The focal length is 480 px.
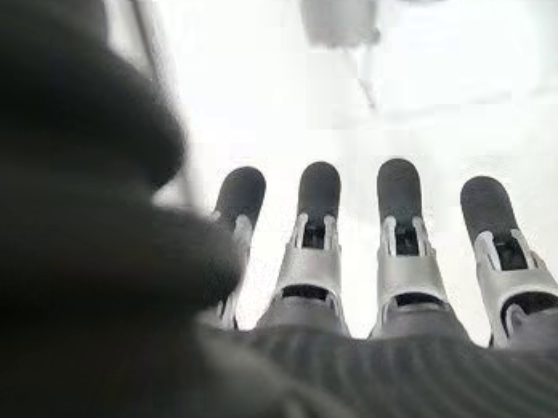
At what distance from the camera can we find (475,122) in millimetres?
476

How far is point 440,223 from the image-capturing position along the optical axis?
0.52 m

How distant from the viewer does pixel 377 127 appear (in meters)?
0.50

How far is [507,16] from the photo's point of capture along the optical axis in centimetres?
42.9

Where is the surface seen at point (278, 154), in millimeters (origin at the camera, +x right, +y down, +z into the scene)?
(-1, -62, 537)

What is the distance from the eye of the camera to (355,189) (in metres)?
0.53

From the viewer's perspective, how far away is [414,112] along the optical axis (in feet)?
1.58

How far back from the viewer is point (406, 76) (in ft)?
1.54

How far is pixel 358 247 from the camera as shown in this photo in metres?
0.56

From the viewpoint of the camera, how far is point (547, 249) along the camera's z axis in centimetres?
50.5
